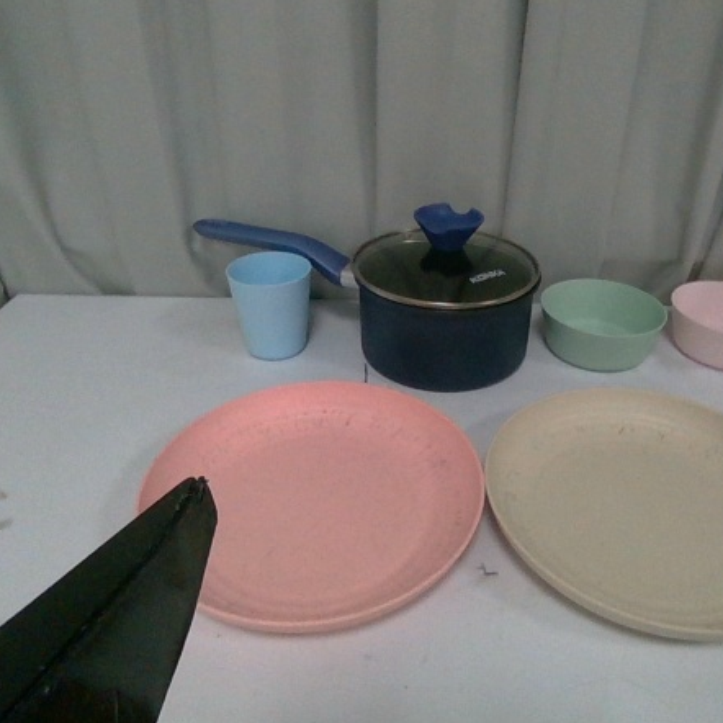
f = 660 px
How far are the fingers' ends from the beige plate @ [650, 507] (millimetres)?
391
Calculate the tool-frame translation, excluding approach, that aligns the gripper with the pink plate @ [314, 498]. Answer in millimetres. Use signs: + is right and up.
-73, -248
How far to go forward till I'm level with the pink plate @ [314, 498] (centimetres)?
26.3
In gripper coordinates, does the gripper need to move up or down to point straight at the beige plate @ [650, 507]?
down
